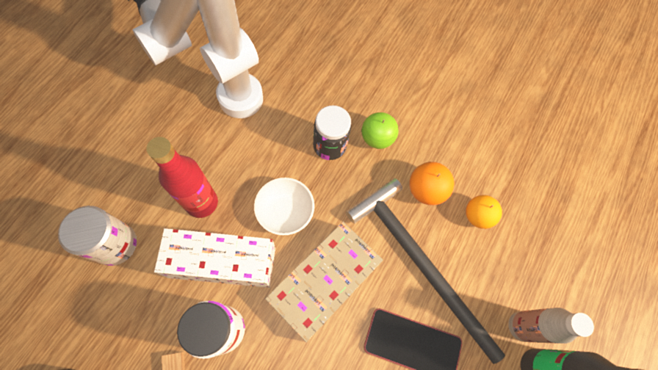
In this image, the bowl at 284,206 is behind the can at 97,236 by roughly 0.142 metres.
The distance from the bowl at 284,206 to the phone at 411,343 is 0.314 metres.
The camera sees the phone at 411,343 at a depth of 0.671 metres.
Looking through the camera, the jar at 210,329 is about 0.541 metres away.
A straight line from the can at 97,236 to the jar at 210,329 would be 0.223 metres long.
The camera depth at the surface at 219,75 is 0.659 metres.
The distance from the camera to the surface at 440,292 is 0.690 metres.
